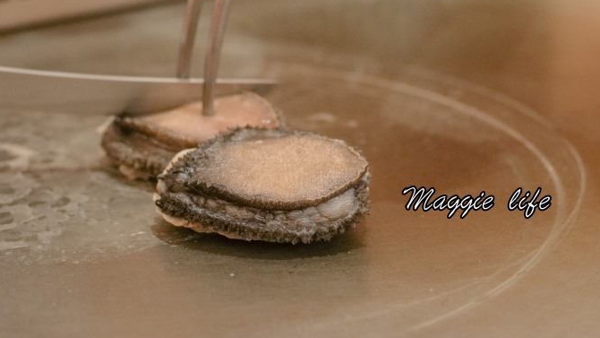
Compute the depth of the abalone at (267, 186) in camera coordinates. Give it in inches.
20.2
